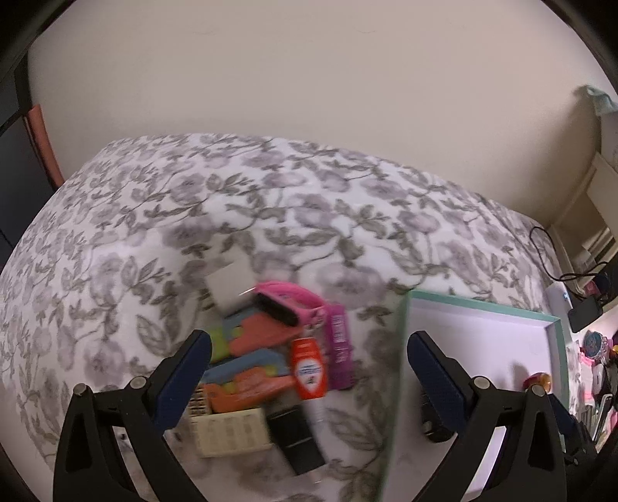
depth offset point x=382, y=292 relative to point x=402, y=368: 7cm.
point x=422, y=377 observed depth: 9cm.
point x=299, y=290 vs point x=284, y=213 nearer camera: Point x=299, y=290.
estimated depth of point x=200, y=102: 41cm.
camera depth of point x=252, y=143: 42cm.
